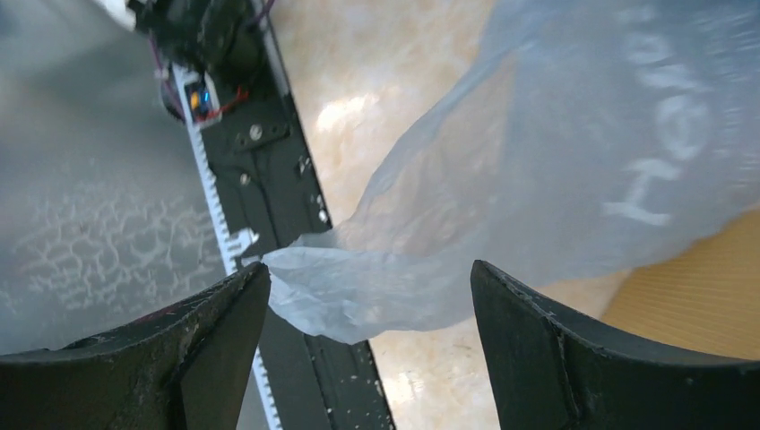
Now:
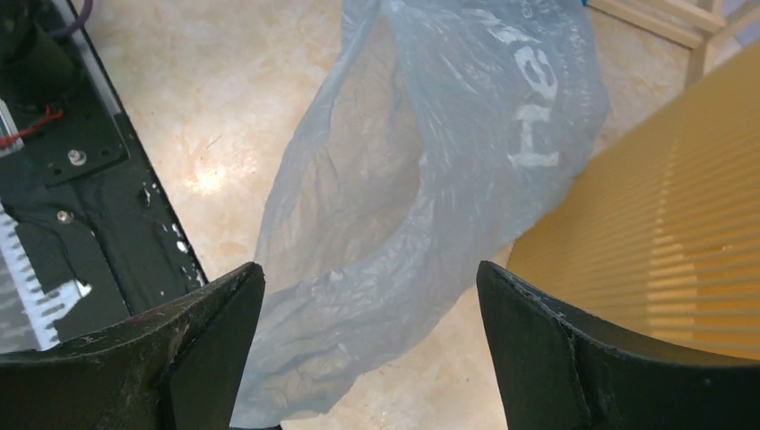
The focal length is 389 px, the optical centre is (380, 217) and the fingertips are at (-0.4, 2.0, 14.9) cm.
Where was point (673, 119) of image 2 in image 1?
out of view
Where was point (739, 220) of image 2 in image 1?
out of view
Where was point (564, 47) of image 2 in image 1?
[749, 98]
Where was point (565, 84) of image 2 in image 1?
[722, 143]
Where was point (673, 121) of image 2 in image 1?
out of view
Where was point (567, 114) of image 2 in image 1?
[711, 175]
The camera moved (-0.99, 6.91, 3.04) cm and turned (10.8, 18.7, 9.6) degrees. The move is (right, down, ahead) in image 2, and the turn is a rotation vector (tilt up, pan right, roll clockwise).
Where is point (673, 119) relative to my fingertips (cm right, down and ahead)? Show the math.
Match in image 1: out of view, so can't triangulate
Estimated depth ≈ 21.5 cm
Right of the camera ≈ 16.5 cm
Down from the camera ≈ -5.5 cm
Offset = (right, down, depth) − fingertips = (16.5, -5.5, 21.5) − (-0.4, 2.0, 14.9) = (16.9, -7.5, 6.6) cm
Between the fingers? no
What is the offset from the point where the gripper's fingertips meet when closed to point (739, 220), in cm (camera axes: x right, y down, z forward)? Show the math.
Match in image 1: out of view, so can't triangulate
Estimated depth ≈ 14.1 cm
Right of the camera ≈ 13.2 cm
Down from the camera ≈ 0.1 cm
Offset = (right, down, depth) − fingertips = (13.2, 0.1, 14.1) − (-0.4, 2.0, 14.9) = (13.6, -1.9, -0.8) cm
Between the fingers? no
